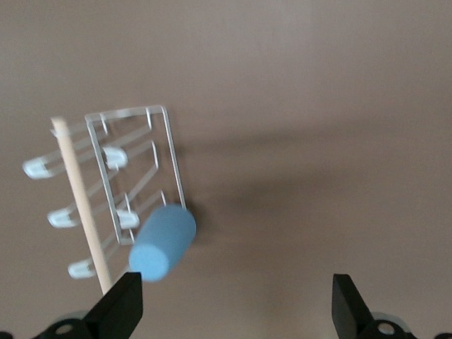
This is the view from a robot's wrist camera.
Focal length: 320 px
* **forward distance from the jaw tips along the gripper's pointing direction to the cup (meters):** 0.26
* **TCP move to the rack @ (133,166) (L/R, U/D, F/B) (meters; use signs: + is right and up and forward):** (-0.20, 0.01, 0.38)
* **lateral correction for the cup:** left
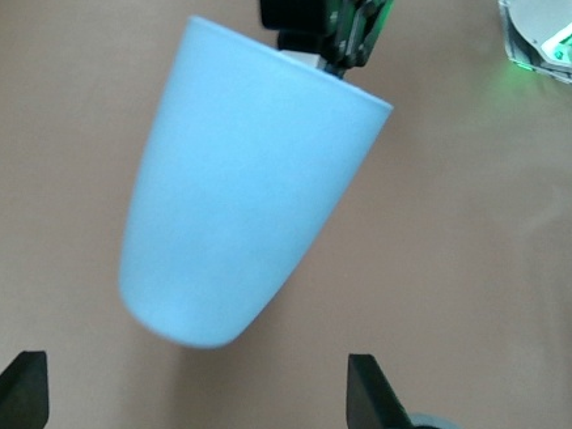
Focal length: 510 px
* **forward distance from the jaw tips along the gripper's pointing direction to the cup @ (248,207) (meters):** 0.06
* **lateral correction for the cup @ (248,207):** right
